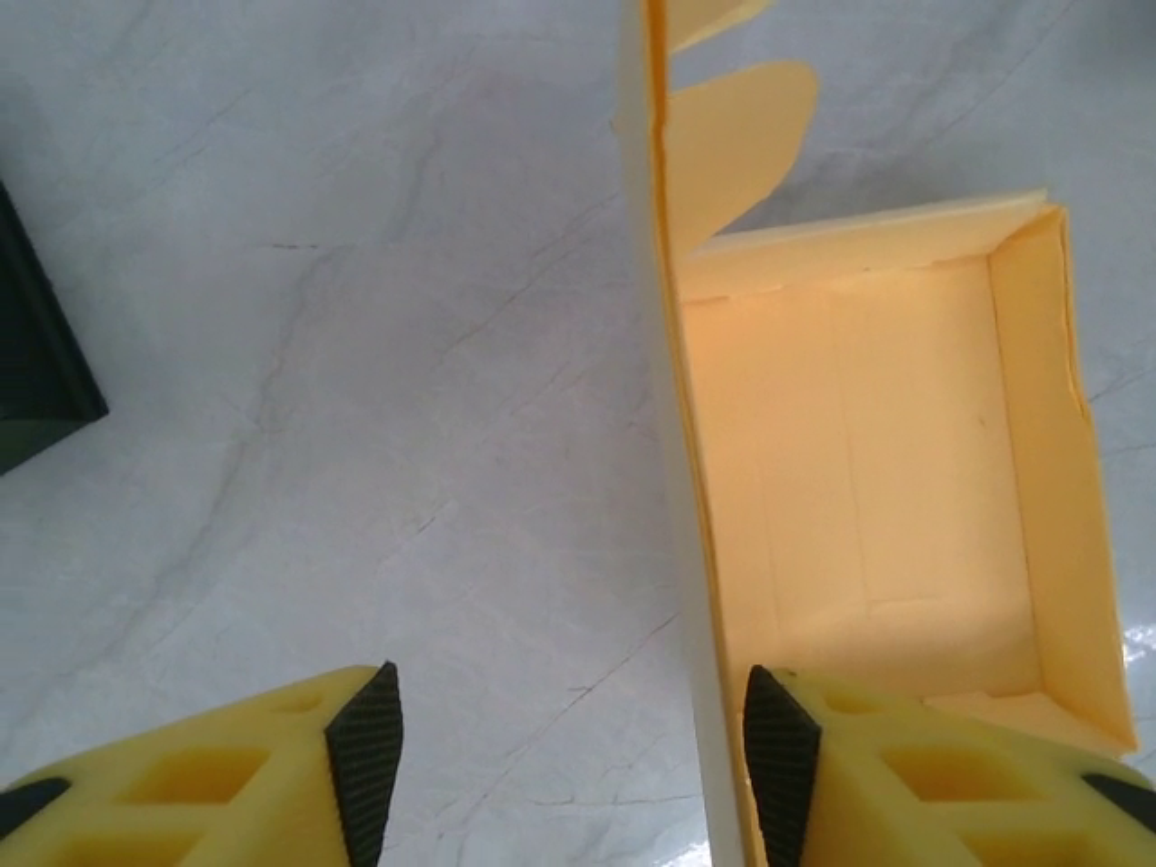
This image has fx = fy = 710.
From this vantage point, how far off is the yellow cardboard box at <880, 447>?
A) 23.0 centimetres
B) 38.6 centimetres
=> A
